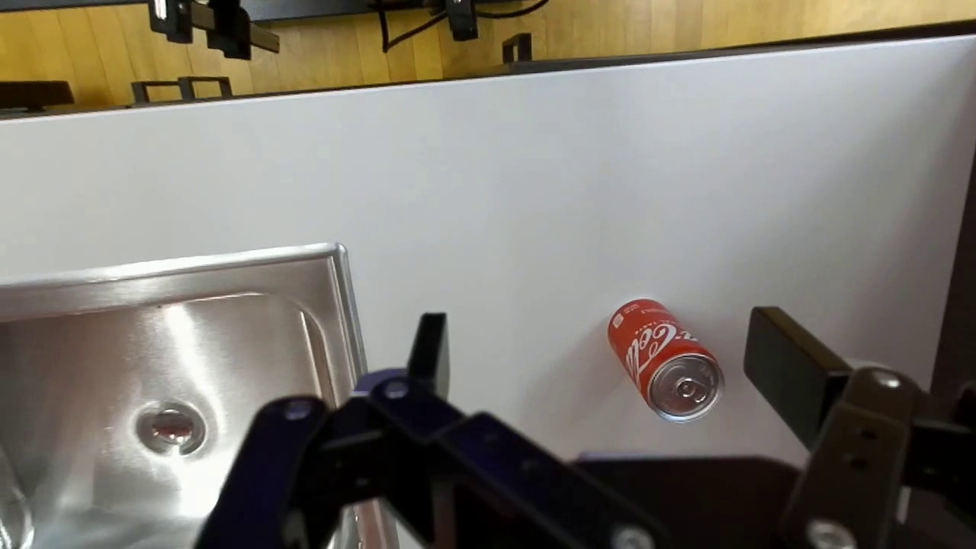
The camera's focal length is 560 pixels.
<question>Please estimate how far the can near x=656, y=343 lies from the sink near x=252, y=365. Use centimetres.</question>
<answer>32.7</answer>
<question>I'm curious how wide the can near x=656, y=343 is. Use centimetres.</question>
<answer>5.5</answer>
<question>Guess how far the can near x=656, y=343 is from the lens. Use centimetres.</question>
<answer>39.9</answer>
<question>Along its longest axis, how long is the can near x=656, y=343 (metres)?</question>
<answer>0.108</answer>
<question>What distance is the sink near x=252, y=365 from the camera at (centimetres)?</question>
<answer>46.6</answer>
